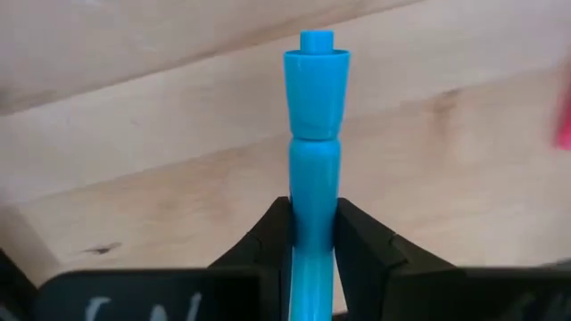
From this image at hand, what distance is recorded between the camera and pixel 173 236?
0.18 meters

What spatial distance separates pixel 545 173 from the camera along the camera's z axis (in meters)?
0.18

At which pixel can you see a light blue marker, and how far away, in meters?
[317,134], 0.083 meters

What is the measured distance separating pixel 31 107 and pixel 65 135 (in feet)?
0.06

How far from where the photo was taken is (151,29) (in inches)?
5.18

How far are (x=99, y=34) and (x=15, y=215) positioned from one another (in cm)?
12.1

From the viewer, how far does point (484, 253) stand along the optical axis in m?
0.21

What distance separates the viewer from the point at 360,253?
0.236ft

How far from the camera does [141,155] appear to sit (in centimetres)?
15.7

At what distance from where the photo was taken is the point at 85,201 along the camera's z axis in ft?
0.55

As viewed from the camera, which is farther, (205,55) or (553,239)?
(553,239)

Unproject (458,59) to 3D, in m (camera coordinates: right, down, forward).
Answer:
(0.087, -0.053, 0.146)

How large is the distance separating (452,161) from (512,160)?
38 millimetres

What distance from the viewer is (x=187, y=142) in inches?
6.14

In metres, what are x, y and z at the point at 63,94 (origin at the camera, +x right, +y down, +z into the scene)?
(-0.111, -0.034, 0.141)

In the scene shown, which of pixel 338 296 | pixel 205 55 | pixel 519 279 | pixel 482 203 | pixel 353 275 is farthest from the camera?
pixel 338 296

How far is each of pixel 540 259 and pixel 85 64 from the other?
319 mm

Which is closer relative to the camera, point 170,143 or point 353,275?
point 353,275
